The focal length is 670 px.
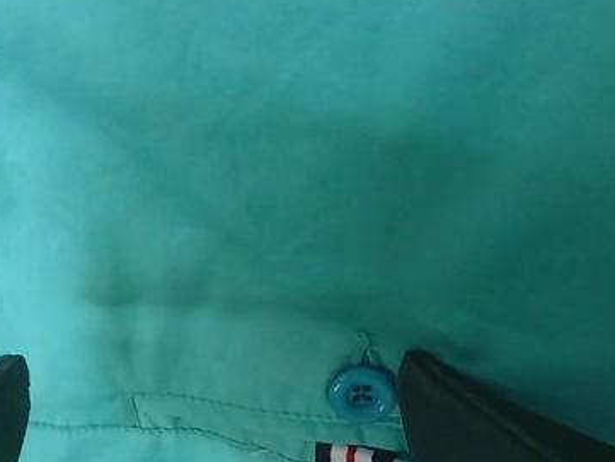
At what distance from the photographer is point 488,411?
0.109 meters

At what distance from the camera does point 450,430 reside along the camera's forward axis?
122 millimetres

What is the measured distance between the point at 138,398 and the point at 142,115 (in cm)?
8.1

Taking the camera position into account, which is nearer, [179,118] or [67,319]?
[179,118]

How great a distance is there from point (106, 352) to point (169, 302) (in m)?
0.029

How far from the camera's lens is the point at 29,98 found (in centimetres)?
14.1

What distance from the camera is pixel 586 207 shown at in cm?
10.9

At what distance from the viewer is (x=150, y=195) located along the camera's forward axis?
0.469 ft

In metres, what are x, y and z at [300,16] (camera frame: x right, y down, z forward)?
(-0.001, -0.034, 0.111)

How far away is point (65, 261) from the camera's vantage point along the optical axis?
16.0cm

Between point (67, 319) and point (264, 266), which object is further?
point (67, 319)

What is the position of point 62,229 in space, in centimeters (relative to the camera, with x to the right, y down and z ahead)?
(-5.9, -0.1, 15.6)

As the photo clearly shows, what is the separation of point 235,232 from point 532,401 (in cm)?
6.5

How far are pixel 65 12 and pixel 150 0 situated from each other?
2.0cm

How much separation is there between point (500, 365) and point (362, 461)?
0.156ft

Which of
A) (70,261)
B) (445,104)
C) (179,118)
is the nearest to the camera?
(445,104)

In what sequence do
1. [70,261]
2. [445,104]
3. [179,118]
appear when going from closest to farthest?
1. [445,104]
2. [179,118]
3. [70,261]

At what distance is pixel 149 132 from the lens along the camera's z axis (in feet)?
0.443

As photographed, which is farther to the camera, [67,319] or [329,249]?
[67,319]

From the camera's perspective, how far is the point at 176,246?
147 mm

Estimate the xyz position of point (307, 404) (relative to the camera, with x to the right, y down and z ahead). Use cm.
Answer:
(0.0, 4.1, 15.6)

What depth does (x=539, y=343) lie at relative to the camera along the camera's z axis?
4.77 inches
